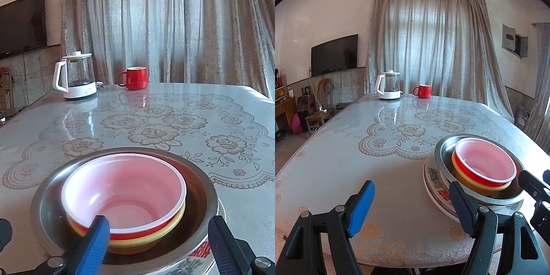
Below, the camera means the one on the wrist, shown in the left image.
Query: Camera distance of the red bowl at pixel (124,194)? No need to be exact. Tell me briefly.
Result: Maybe 25 cm.
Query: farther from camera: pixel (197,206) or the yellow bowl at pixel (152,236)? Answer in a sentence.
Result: I'd go with pixel (197,206).
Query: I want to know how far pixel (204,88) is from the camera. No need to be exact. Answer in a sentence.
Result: I'd estimate 86 cm.
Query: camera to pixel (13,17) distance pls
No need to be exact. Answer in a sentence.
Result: The depth is 179 cm.
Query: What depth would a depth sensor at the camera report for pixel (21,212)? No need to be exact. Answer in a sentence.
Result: It's roughly 27 cm from the lens.
